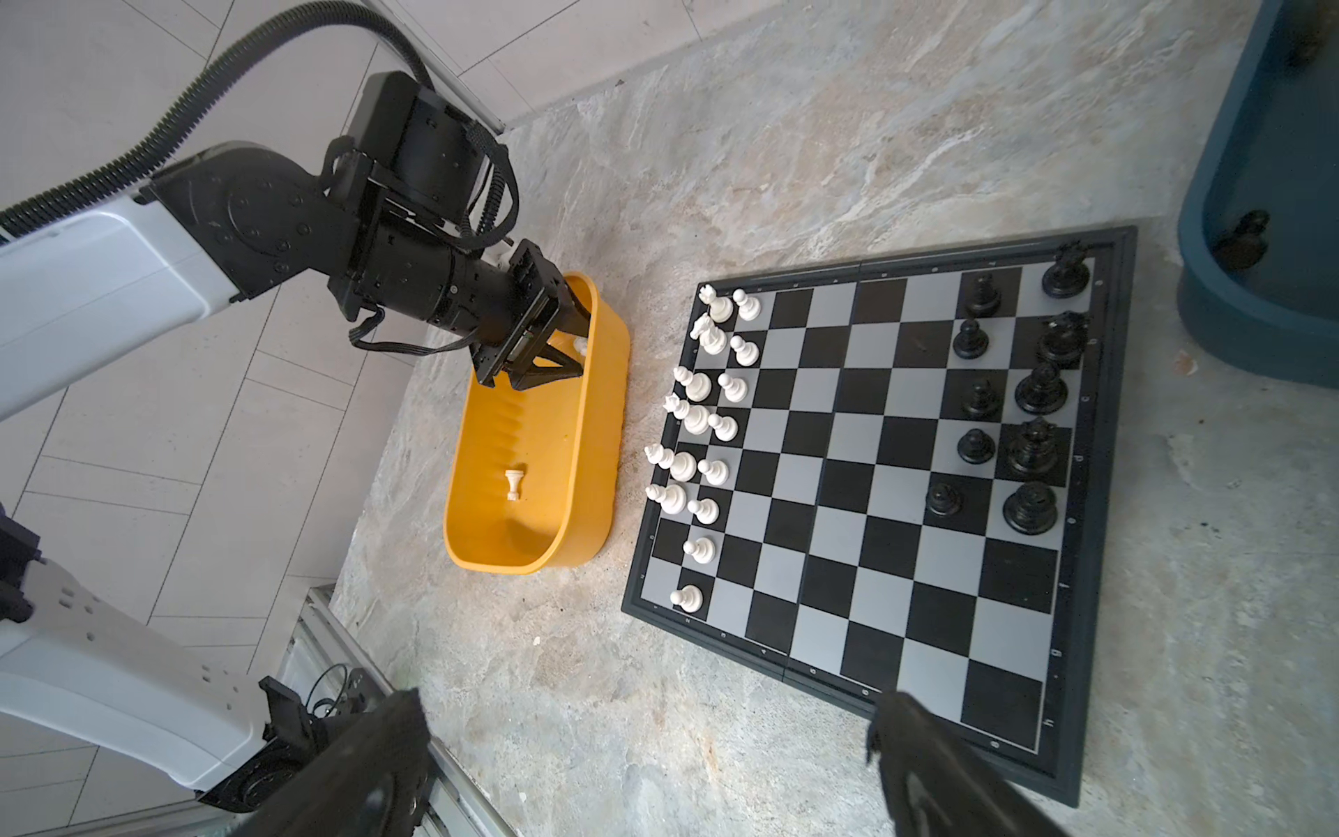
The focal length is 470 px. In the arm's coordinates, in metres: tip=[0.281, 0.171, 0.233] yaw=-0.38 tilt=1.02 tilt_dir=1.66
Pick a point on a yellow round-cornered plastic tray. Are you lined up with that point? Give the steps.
Yellow round-cornered plastic tray: pixel (605, 434)
Going straight down, the gripper lands at: (874, 680)
Offset right in the image ≈ -0.171 m
Offset up in the image ≈ 0.173 m
Image right, in the arm's axes = (cos(yaw), sin(yaw)) = (cos(-0.38), sin(-0.38)) = (0.929, -0.371)
Image up, in the arm's axes = (-sin(yaw), cos(yaw)) = (0.371, 0.929)
Move = offset right * image right + offset up * image up = -0.171 * (0.929, -0.371) + 0.173 * (0.371, 0.929) = (-0.095, 0.224) m
New position = tip + move = (0.281, 0.171) + (-0.095, 0.224) = (0.186, 0.395) m
Distance to move = sqrt((-0.095)^2 + 0.224^2) = 0.243 m
Lined up (within 0.02 m)? 0.243 >= 0.02, so no
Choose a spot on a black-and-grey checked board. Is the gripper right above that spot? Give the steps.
Black-and-grey checked board: pixel (869, 464)
Going straight down, the gripper lands at: (874, 680)
Offset right in the image ≈ 0.022 m
Offset up in the image ≈ 0.108 m
Image right, in the arm's axes = (cos(yaw), sin(yaw)) = (cos(-0.38), sin(-0.38)) = (0.929, -0.371)
Image up, in the arm's axes = (-sin(yaw), cos(yaw)) = (0.371, 0.929)
Move = offset right * image right + offset up * image up = 0.022 * (0.929, -0.371) + 0.108 * (0.371, 0.929) = (0.061, 0.092) m
New position = tip + move = (0.281, 0.171) + (0.061, 0.092) = (0.342, 0.263) m
Distance to move = sqrt(0.061^2 + 0.092^2) = 0.110 m
Lined up (within 0.02 m)? 0.110 >= 0.02, so no
